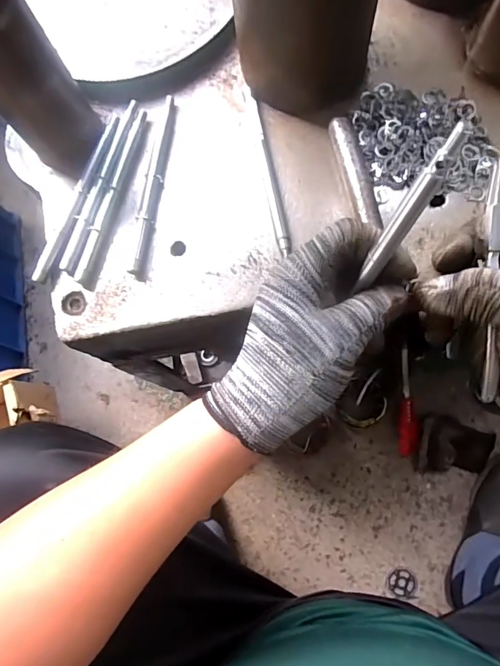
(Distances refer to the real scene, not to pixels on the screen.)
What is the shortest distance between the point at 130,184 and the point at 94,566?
31.2 cm

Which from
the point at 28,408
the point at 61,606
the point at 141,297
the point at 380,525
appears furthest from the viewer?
the point at 380,525

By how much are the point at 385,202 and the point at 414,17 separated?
0.592 feet

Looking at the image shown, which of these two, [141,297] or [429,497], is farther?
[429,497]

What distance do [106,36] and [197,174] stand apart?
0.479 feet

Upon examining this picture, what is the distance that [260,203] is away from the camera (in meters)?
0.400

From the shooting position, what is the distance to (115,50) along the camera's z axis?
0.426 metres

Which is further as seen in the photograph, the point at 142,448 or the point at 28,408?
the point at 28,408

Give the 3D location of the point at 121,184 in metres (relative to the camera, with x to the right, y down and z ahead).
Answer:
(-0.112, -0.128, 0.412)

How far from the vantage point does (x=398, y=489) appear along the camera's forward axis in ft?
2.439

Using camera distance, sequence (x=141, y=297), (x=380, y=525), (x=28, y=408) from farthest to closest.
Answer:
(x=380, y=525) > (x=28, y=408) > (x=141, y=297)

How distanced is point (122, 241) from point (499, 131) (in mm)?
340

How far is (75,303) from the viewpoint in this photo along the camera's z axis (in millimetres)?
403

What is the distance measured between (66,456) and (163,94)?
1.052 ft

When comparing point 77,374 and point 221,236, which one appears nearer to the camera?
point 221,236

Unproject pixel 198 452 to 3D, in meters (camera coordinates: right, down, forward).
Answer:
(-0.031, 0.072, 0.262)

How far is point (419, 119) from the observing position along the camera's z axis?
0.391 meters

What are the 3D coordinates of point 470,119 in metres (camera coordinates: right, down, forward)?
(0.190, -0.181, 0.400)

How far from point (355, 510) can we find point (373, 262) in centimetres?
60.4

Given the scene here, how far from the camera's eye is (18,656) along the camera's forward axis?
9.18 inches

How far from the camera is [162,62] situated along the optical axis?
416 millimetres

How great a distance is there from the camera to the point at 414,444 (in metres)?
0.743

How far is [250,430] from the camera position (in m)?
0.260
